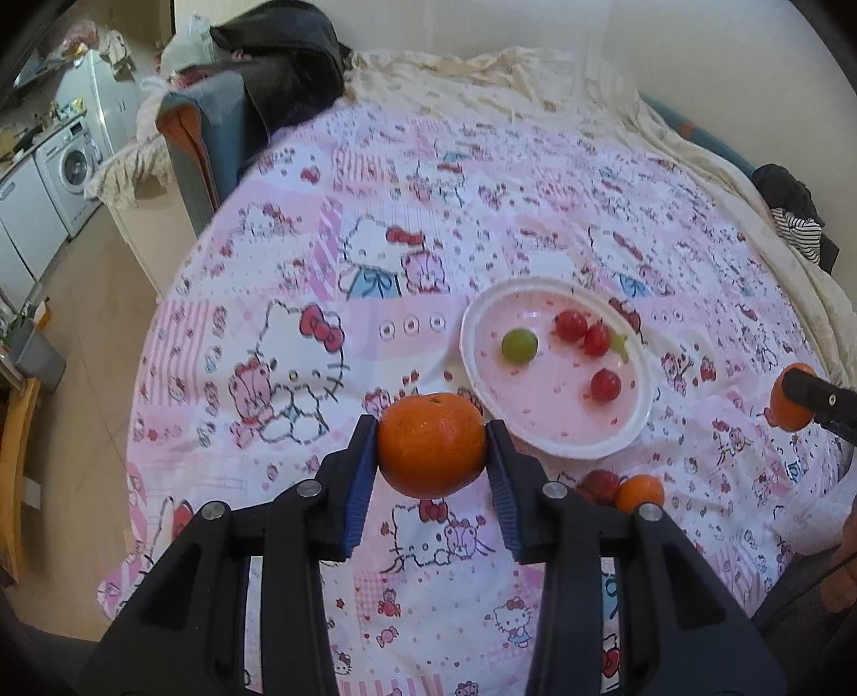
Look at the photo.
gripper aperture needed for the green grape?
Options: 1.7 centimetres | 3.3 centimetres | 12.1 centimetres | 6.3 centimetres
3.3 centimetres

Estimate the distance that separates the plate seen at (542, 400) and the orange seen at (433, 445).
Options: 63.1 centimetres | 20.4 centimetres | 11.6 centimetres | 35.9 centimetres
20.4 centimetres

